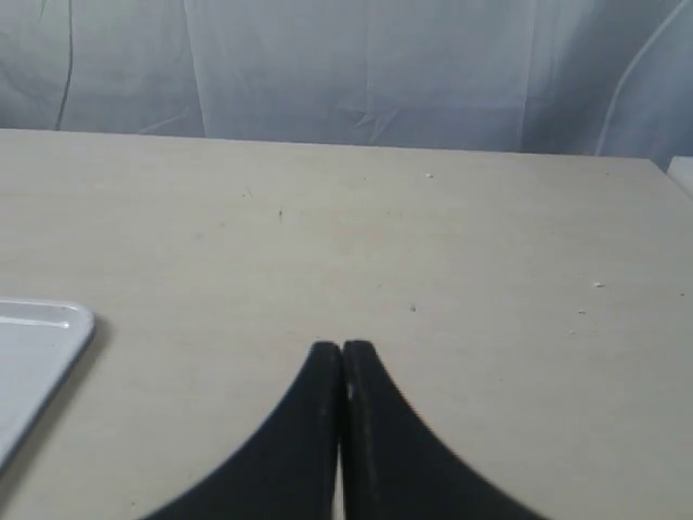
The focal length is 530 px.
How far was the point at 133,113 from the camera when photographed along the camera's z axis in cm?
80.9

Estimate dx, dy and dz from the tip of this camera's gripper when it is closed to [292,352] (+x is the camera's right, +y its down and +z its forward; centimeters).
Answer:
(-3.6, 5.0, 25.5)

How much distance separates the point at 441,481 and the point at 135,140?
26.90 inches

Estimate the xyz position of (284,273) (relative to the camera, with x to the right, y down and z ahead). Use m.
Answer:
(-0.051, 0.031, 0.451)

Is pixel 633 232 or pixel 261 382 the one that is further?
pixel 633 232

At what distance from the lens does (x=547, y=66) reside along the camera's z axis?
0.710 m

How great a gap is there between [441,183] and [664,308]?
0.253 meters

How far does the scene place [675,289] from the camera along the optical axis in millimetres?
449

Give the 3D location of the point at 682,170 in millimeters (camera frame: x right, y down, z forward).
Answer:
(407, -79, 649)

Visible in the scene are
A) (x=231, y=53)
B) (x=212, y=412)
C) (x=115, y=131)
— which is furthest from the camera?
(x=115, y=131)

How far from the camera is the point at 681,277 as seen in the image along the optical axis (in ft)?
1.522

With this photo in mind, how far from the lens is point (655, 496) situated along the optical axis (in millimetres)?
295

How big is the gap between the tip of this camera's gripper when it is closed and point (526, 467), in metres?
0.236

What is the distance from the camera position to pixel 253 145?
0.673 m

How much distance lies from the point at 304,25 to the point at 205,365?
50.8cm

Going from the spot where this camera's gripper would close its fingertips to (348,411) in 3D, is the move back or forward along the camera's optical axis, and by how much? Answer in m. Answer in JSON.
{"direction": "back", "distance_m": 0.027}

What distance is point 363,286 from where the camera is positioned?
0.440 meters

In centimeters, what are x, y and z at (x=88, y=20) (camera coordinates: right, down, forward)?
(-35.3, -29.8, 74.2)

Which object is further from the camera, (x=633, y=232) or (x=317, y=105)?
(x=317, y=105)

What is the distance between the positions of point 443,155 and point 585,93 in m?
0.229

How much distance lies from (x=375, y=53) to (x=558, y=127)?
0.275 metres

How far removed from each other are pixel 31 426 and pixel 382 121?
1.905 ft

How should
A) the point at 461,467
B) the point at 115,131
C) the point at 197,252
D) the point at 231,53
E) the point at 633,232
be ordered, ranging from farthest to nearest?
the point at 115,131
the point at 231,53
the point at 633,232
the point at 197,252
the point at 461,467

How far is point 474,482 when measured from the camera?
0.068m

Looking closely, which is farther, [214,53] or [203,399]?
[214,53]

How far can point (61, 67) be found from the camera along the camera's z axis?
2.565ft

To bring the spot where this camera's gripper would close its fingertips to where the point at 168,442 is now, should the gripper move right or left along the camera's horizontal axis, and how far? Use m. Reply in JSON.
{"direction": "left", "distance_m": 0.102}
